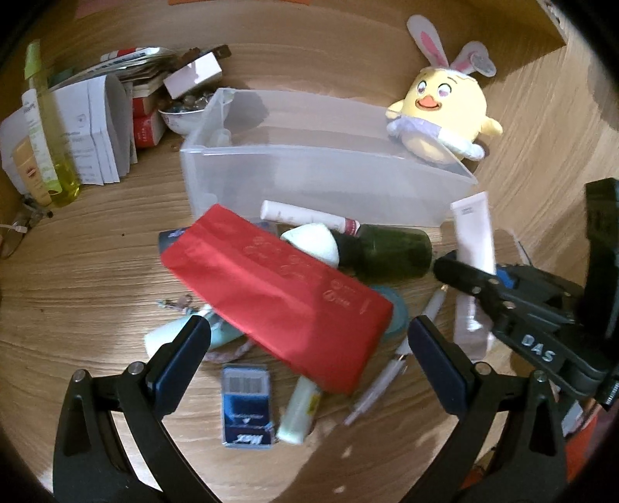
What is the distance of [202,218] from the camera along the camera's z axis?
13.8cm

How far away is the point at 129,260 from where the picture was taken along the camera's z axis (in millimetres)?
153

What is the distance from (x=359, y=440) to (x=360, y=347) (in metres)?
0.07

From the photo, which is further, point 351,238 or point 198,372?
point 351,238

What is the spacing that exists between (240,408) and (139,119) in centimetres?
31.4

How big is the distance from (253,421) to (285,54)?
16.91 inches

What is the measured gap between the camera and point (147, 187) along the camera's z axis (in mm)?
208

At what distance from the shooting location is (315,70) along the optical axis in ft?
1.00

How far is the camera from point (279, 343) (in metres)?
0.10

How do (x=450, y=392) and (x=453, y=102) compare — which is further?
(x=453, y=102)

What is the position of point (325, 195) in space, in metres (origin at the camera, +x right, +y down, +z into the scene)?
(0.013, -0.043, 0.182)

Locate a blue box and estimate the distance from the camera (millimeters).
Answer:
(246,406), 106 millimeters

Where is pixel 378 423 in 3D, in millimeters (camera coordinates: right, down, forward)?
(43, 107, 114)

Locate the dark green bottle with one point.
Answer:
[391,252]

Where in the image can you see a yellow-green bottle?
(50,155)

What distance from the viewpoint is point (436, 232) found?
0.24m

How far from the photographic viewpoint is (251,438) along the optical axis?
0.308 ft

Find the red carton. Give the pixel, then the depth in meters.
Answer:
[279, 294], 0.115 meters

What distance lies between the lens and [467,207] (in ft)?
0.41

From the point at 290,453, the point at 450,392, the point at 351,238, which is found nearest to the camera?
the point at 450,392

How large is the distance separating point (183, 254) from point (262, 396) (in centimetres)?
9.1

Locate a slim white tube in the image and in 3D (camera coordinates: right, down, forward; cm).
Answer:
(306, 217), at (-0.2, -2.5, 17.9)
